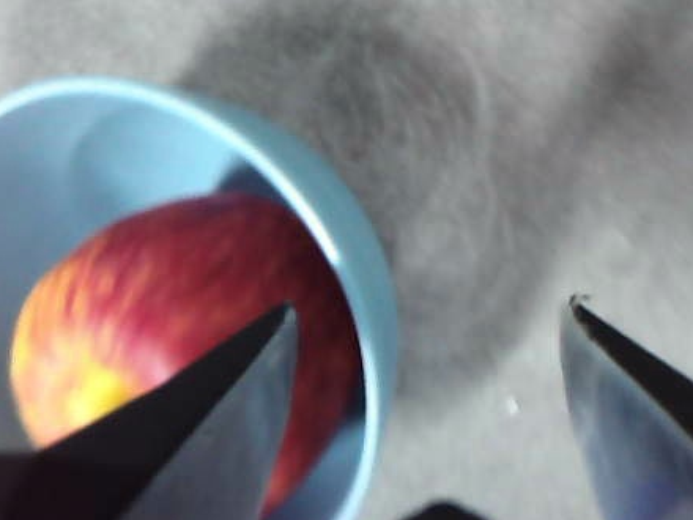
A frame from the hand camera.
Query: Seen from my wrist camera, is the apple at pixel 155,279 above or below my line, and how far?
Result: 0.002 m up
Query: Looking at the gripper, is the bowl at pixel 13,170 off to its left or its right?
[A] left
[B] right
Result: A
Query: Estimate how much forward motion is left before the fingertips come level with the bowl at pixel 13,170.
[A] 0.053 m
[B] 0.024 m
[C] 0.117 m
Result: A
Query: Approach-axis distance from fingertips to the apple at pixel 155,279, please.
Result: 0.012 m
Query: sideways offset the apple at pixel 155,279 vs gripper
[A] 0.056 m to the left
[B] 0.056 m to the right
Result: A
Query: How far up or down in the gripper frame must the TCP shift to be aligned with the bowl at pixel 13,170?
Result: 0.011 m up
